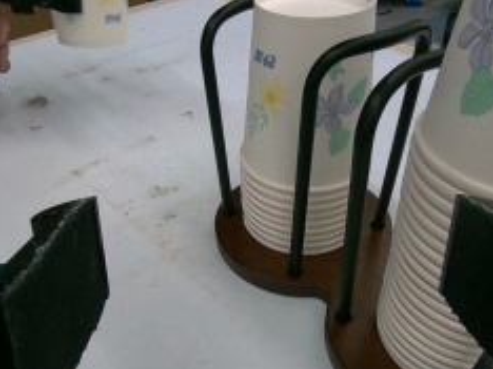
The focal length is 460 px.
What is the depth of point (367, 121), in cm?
15.3
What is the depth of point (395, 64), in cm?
47.5
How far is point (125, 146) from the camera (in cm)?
37.7
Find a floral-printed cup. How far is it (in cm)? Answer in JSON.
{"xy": [93, 28], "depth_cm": 34.0}
